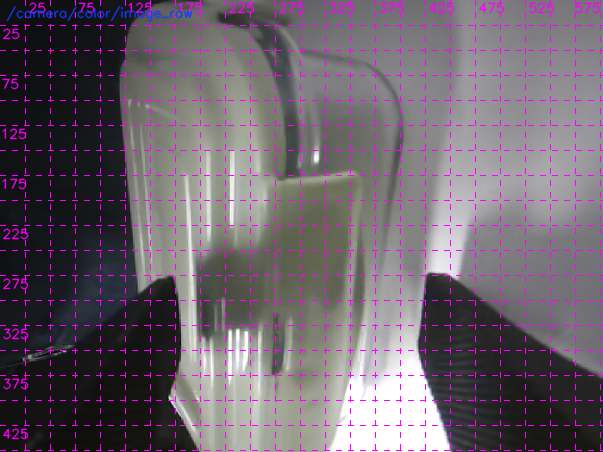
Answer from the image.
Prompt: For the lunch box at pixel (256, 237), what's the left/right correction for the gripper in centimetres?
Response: 1.0 left

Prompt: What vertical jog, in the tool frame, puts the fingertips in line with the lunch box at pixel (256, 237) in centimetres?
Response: 2.6 up

